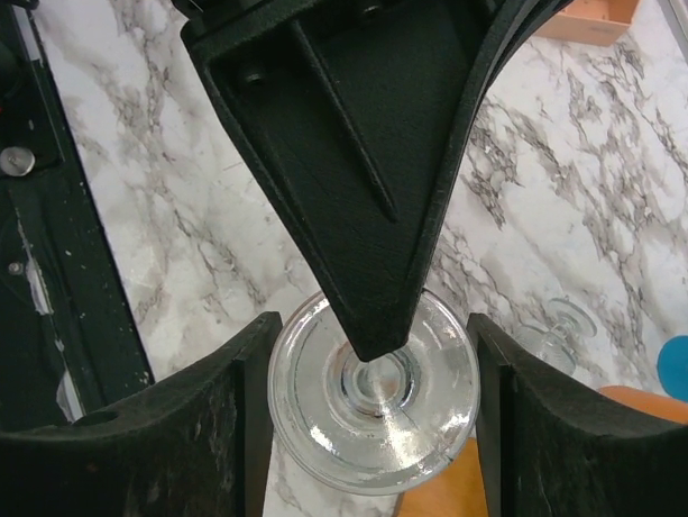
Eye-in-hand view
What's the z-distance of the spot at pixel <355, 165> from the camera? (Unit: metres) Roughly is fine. 0.11
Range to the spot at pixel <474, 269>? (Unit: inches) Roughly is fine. 20
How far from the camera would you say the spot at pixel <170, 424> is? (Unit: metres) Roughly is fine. 0.07
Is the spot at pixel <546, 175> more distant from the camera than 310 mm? Yes.
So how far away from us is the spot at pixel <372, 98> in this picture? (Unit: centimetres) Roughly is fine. 11
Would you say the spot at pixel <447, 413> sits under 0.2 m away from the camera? Yes.
